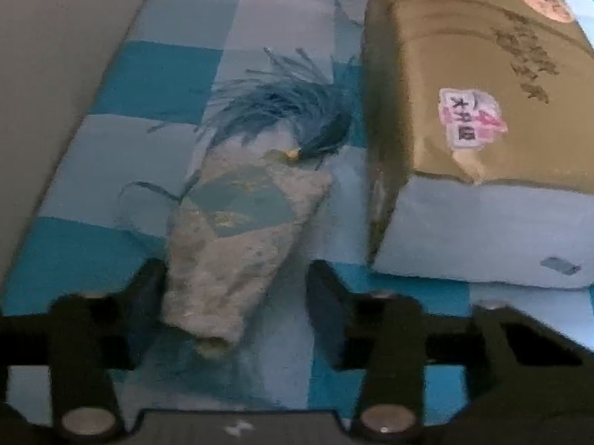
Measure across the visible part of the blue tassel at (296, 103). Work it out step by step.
Physical size ≈ 6.1 cm
Endpoints: (215, 90), (352, 113)
Apparent size = sqrt((352 - 215)^2 + (113 - 90)^2) = 139 px
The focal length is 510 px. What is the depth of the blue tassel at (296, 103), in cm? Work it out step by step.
Distance = focal length * physical size / apparent size = 510 * 6.1 / 139 = 22.4 cm
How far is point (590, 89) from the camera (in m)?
0.144
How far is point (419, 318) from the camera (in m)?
0.088
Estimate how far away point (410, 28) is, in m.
0.163
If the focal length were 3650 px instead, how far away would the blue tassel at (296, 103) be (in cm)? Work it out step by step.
Distance = focal length * physical size / apparent size = 3650 * 6.1 / 139 = 160.2 cm
